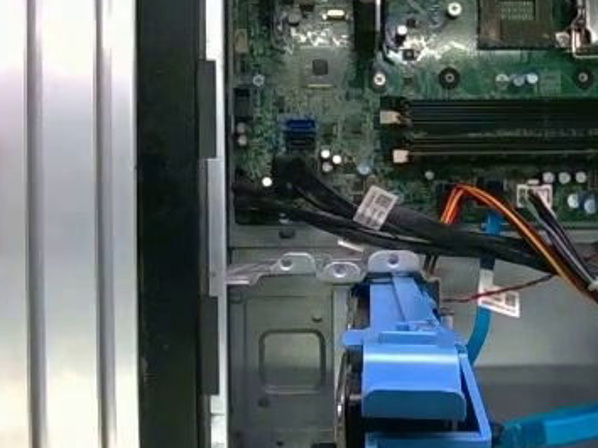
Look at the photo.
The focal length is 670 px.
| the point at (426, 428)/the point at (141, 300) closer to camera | the point at (426, 428) |
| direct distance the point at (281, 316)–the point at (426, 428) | 27.1 cm |
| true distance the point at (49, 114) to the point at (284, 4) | 15.0 cm |
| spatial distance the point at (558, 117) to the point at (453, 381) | 27.9 cm |
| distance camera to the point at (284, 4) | 36.8 cm |
